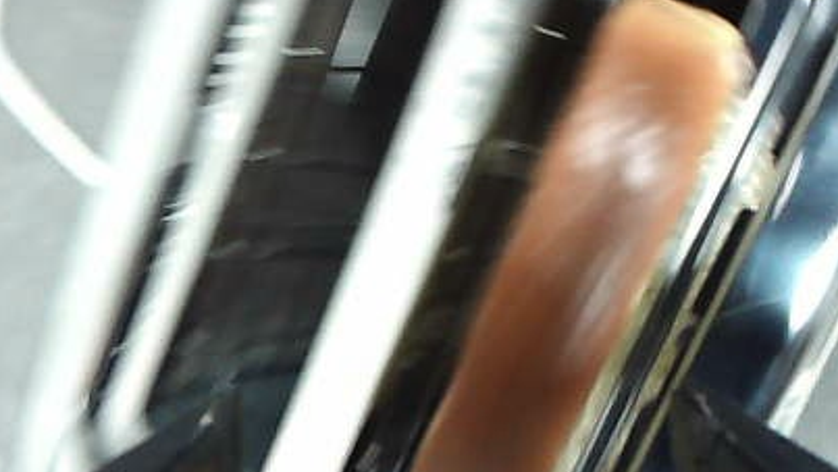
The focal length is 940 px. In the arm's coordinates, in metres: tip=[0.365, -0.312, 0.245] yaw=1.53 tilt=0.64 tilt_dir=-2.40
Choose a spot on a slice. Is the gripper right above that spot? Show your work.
Slice: pixel (579, 285)
Going straight down, the gripper lands at: (492, 406)
Error right in the picture ≈ 0.014 m
Error up in the picture ≈ 0.018 m
Picture right, in the arm's axes = (cos(yaw), sin(yaw)) = (cos(1.53), sin(1.53)) = (0.041, 0.999)
Picture up, in the arm's axes = (-sin(yaw), cos(yaw)) = (-0.999, 0.041)
Move = error right × picture right + error up × picture up = 0.014 × (0.041, 0.999) + 0.018 × (-0.999, 0.041) = (-0.017, 0.015) m
Goal = tip + move = (0.365, -0.312) + (-0.017, 0.015) = (0.348, -0.297) m
Length of the move = √((-0.017)² + 0.015²) = 0.023 m
Lined up (within 0.02 m)? 0.023 ≥ 0.02, so no
